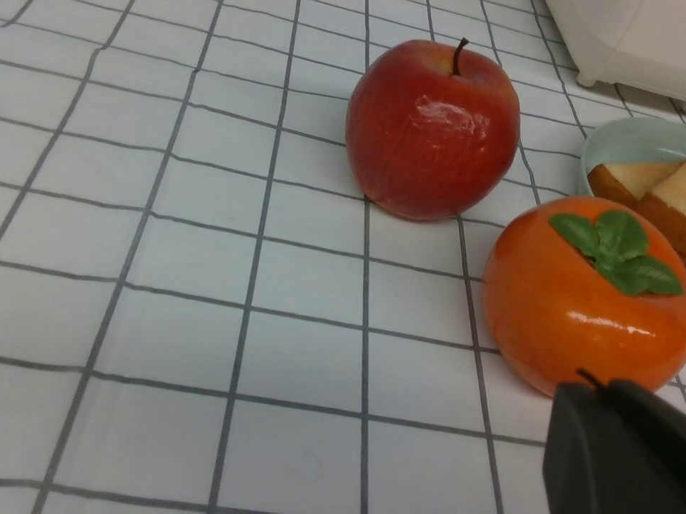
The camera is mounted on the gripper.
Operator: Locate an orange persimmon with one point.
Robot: <587, 300>
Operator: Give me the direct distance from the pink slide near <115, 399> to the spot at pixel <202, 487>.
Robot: Not visible
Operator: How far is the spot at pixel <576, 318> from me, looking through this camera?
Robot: 21.8 cm
